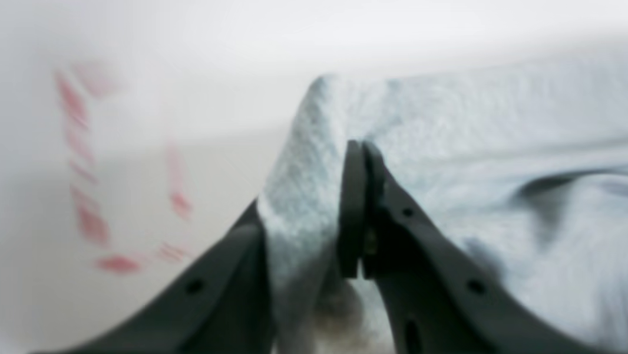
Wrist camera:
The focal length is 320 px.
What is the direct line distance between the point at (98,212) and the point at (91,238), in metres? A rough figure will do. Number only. 0.02
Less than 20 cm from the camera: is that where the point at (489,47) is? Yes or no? No.
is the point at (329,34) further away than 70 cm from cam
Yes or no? No.
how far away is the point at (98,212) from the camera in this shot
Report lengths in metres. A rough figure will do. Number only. 0.29
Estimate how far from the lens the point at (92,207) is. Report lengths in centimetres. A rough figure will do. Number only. 30
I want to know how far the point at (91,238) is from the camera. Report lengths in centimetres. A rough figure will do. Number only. 29
